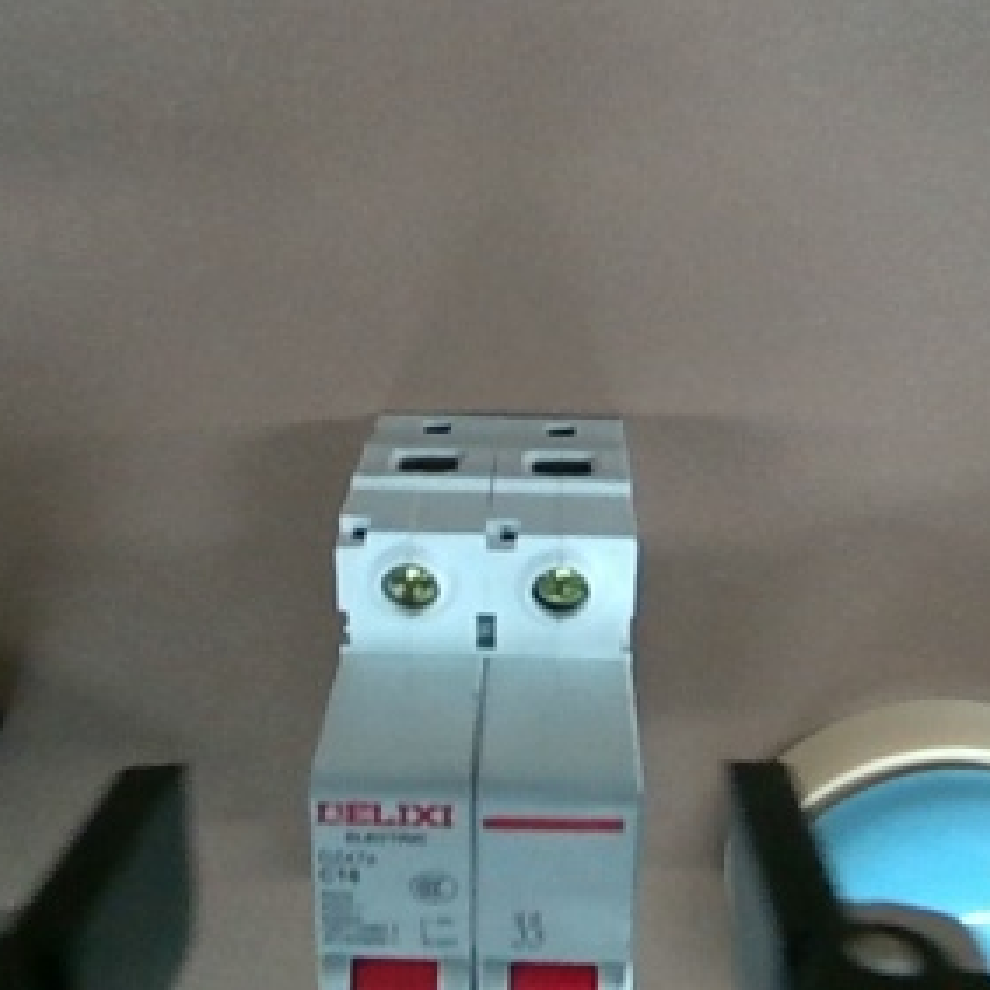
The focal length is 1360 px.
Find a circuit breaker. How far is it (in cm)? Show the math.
Location: (477, 809)
Edges: (313, 778), (641, 778)
Apparent size = 641 − 313 = 328 px
Real size ≈ 3.6 cm
Distance from the camera = focal length × real size / apparent size = 1360 × 3.6 / 328 = 14.9 cm
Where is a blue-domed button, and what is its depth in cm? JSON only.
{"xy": [956, 844], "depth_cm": 18.9}
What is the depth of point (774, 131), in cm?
18.6
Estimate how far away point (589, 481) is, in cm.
17.9
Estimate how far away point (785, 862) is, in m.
0.131
